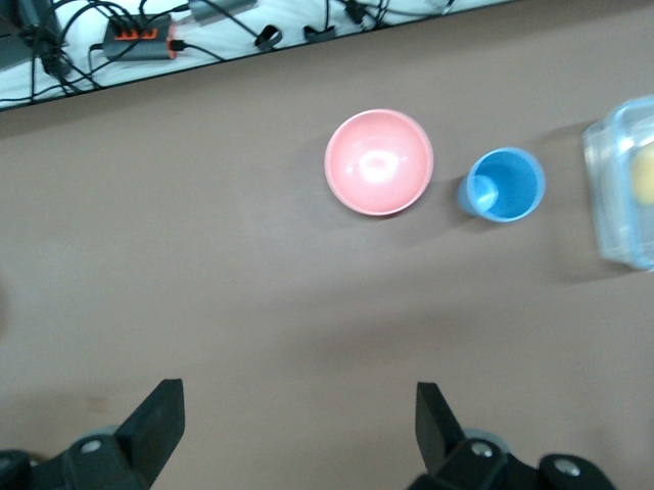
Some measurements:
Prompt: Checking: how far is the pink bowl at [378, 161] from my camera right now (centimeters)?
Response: 54.8 cm.

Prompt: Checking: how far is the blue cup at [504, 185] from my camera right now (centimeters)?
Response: 52.3 cm.

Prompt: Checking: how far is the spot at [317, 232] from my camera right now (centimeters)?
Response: 56.3 cm.

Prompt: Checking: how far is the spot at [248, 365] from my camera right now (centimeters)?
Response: 57.0 cm.

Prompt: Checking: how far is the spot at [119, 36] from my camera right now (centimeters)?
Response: 56.0 cm.

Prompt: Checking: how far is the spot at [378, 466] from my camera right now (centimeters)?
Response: 56.4 cm.

